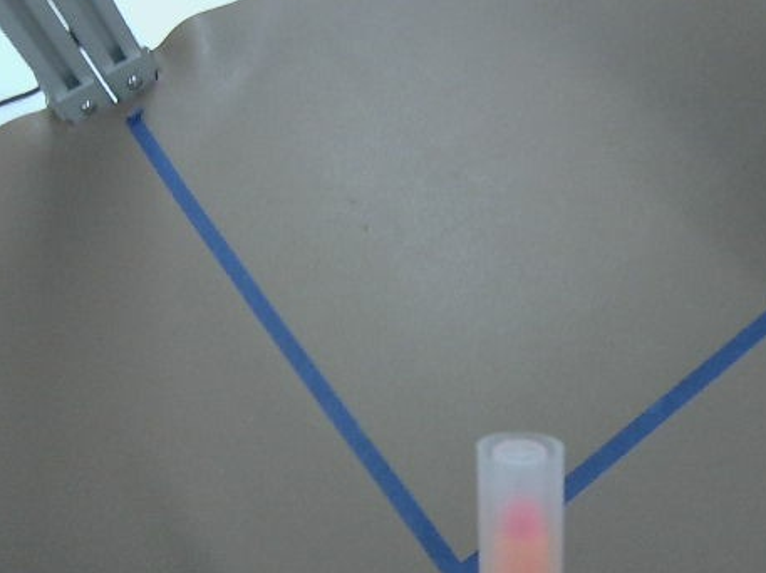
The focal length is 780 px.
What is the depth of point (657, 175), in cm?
46.5
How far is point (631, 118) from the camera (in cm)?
48.6
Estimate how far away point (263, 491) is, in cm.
38.6
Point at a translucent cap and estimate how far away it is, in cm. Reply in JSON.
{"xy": [522, 464], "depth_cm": 15.4}
